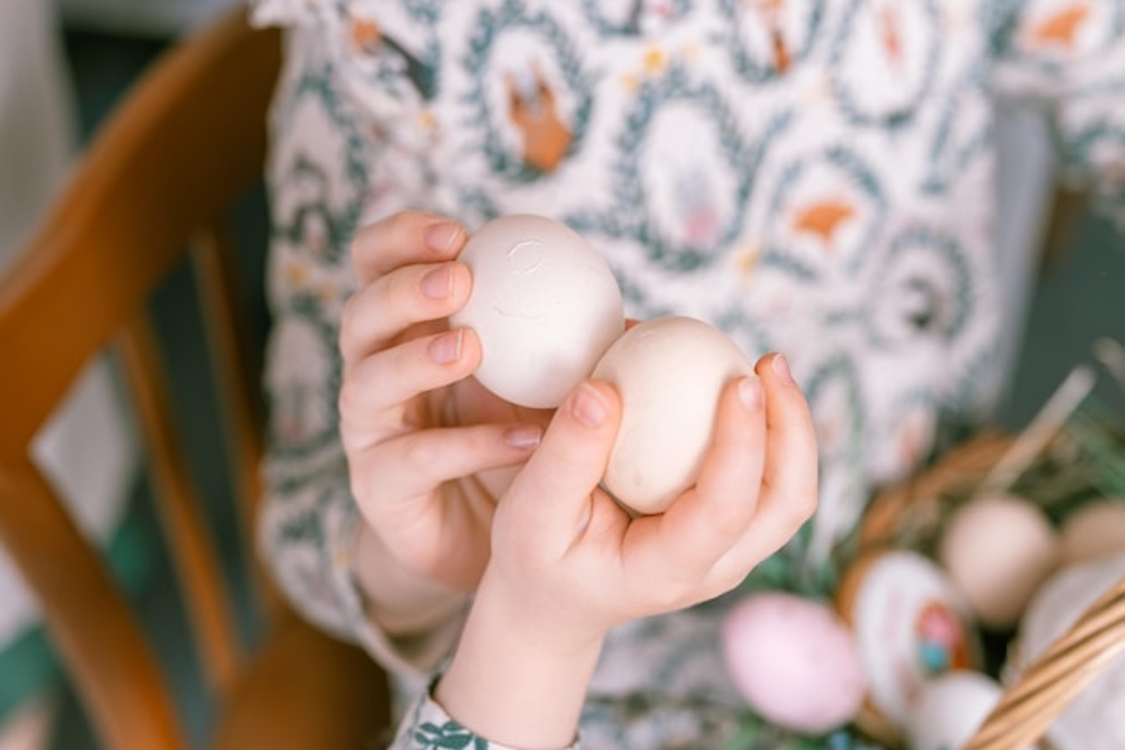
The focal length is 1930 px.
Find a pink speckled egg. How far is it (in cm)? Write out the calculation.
Position in the image: (793, 662)
Endpoints: (735, 605), (850, 718)
Size in pixels = √((850 - 735)² + (718 - 605)²) = 161 px
Physical size ≈ 5.6 cm
Depth = focal length × physical size / size in pixels = 1930 × 5.6 / 161 = 67.1 cm
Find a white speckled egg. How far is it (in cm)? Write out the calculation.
Position in the image: (538, 308)
Endpoints: (525, 214), (552, 407)
Size in pixels = √((552 - 525)² + (407 - 214)²) = 195 px
Physical size ≈ 5.2 cm
Depth = focal length × physical size / size in pixels = 1930 × 5.2 / 195 = 51.5 cm
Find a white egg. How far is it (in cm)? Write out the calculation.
Position in the image: (665, 405)
Endpoints: (637, 511), (689, 319)
Size in pixels = √((689 - 637)² + (511 - 319)²) = 199 px
Physical size ≈ 5.1 cm
Depth = focal length × physical size / size in pixels = 1930 × 5.1 / 199 = 49.5 cm
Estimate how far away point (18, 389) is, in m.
0.654
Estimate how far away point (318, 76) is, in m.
0.700
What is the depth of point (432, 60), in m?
0.670
